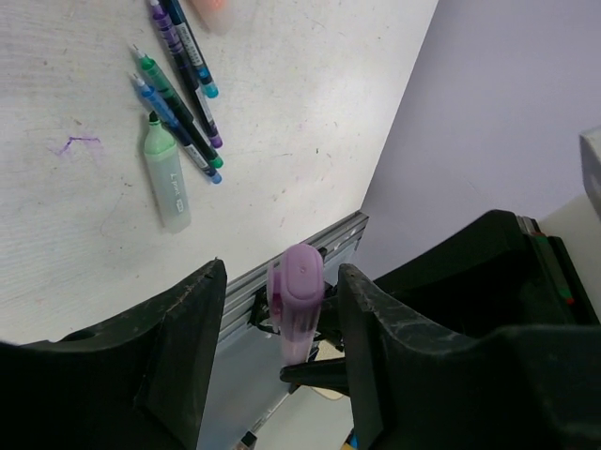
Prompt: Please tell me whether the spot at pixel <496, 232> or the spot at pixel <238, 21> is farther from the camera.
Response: the spot at pixel <238, 21>

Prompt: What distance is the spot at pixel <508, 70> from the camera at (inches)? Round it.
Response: ~24 inches

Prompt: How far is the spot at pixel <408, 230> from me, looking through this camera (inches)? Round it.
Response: ~31 inches

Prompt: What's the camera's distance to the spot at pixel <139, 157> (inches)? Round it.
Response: ~10 inches

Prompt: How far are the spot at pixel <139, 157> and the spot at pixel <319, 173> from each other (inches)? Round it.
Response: ~12 inches

